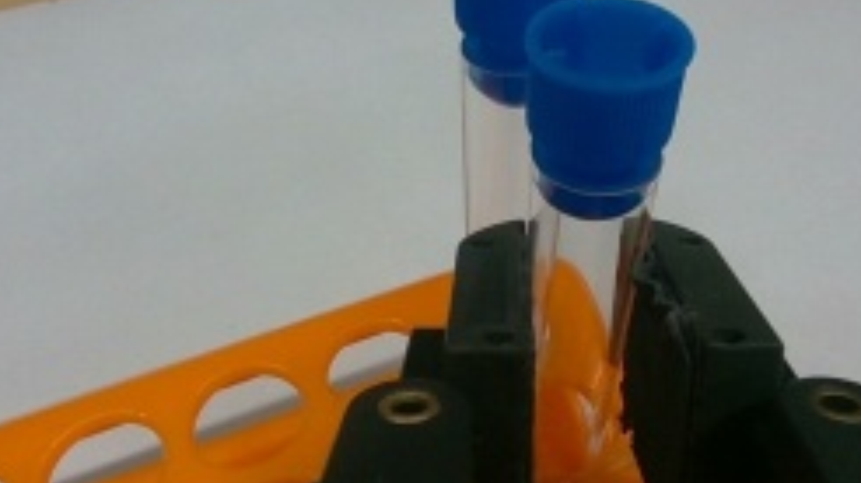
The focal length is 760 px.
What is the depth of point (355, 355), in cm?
19.1
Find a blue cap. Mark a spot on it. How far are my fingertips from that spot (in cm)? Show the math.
Where the fingertips would meet: pixel (572, 314), depth ≈ 11.4 cm
Blue cap: pixel (607, 43), depth ≈ 6.7 cm
Ahead = object depth − fingertip depth = 6.7 − 11.4 = -4.7 cm
Right of the fingertips ≈ -0.1 cm
Down from the fingertips ≈ -2.7 cm
Straight-line distance = √(ahead² + right² + down²) = √((-4.7)² + (-0.1)² + (-2.7)²) = 5.4 cm
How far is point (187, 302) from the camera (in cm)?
20.4
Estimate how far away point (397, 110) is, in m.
0.260
